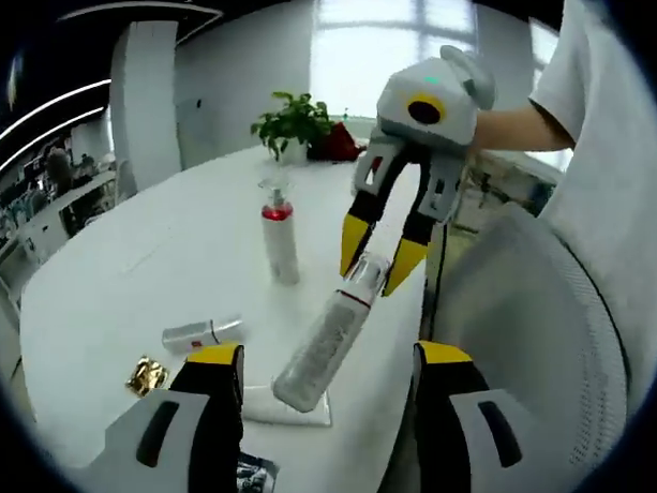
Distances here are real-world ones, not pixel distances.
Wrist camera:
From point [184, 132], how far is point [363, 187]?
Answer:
About 3.99 metres.
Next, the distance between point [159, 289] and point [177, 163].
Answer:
It's about 2.97 metres.
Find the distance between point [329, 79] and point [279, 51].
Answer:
Looks like 0.77 metres.
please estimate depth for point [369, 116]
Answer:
It's about 2.16 metres away.
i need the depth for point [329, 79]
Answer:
Around 2.04 metres.
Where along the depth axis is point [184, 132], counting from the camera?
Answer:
I'd estimate 2.83 metres.
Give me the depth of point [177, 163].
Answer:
Maybe 2.44 metres.
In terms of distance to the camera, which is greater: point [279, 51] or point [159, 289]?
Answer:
Point [279, 51], I'd say.
